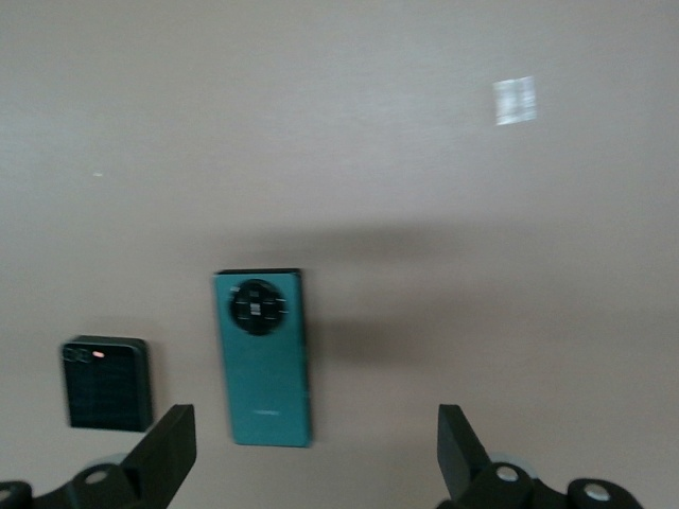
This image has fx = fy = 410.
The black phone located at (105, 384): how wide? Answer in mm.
~74 mm
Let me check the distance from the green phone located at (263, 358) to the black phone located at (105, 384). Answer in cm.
~14.4 cm
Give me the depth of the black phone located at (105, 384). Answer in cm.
~35.3 cm
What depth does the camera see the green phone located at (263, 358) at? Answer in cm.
~33.5 cm
